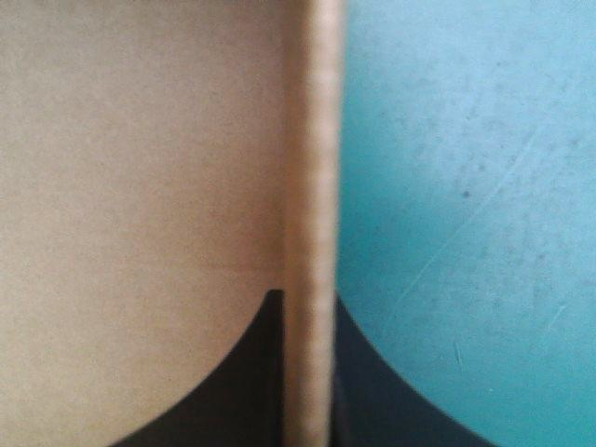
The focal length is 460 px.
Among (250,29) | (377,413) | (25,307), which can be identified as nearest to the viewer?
(377,413)

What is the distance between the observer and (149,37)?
13.8 cm

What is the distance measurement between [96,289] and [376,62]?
117 millimetres

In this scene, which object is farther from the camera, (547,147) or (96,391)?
(96,391)

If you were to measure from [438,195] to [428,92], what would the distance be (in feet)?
0.102

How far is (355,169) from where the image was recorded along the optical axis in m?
0.143

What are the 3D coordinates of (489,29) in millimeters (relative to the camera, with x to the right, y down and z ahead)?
(54, -49, 130)

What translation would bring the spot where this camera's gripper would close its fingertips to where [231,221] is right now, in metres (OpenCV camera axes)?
(-0.022, -0.026, 0.025)

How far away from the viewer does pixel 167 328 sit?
15.7cm

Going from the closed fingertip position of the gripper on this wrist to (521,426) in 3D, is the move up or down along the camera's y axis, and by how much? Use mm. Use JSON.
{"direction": "down", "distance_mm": 44}

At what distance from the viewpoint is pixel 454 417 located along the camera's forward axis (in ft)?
0.523

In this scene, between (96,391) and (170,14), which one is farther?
(96,391)

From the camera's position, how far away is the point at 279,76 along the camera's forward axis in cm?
13.7

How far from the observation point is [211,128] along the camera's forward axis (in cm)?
14.2

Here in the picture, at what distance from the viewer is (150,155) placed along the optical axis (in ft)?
0.477

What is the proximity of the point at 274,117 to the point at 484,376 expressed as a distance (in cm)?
11.0

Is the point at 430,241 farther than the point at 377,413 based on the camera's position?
Yes

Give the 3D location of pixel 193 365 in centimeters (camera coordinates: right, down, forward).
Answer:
(-3.6, 5.6, 16.0)

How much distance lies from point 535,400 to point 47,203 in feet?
0.570

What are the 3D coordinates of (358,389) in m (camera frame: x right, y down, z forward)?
(0.010, 0.031, 0.075)

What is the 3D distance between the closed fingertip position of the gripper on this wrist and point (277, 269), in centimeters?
2.9

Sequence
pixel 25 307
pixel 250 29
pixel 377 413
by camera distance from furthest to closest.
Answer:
pixel 25 307 > pixel 250 29 > pixel 377 413

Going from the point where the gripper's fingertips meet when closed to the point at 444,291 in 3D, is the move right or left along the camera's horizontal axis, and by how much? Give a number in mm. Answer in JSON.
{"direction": "right", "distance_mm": 46}

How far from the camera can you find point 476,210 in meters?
0.142

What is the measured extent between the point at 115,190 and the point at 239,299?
5.4 cm

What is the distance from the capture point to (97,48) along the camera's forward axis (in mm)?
140
